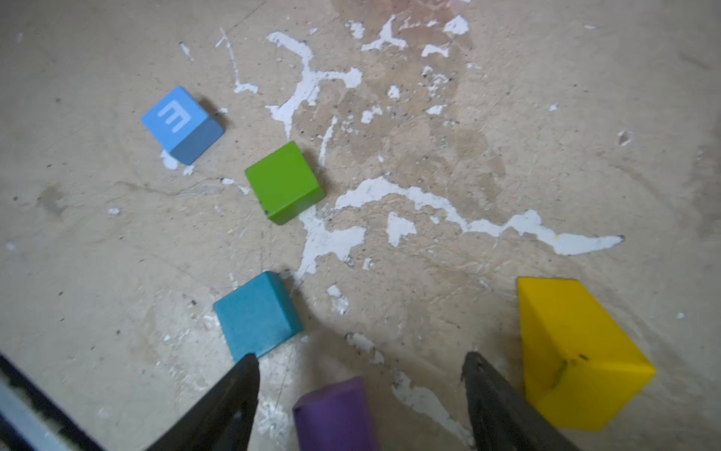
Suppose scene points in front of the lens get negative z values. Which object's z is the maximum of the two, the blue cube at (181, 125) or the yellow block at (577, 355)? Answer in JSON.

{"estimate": "the yellow block"}

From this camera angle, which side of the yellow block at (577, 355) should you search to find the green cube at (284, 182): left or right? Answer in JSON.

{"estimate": "left"}

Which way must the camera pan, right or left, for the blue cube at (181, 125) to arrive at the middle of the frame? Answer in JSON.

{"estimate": "left"}

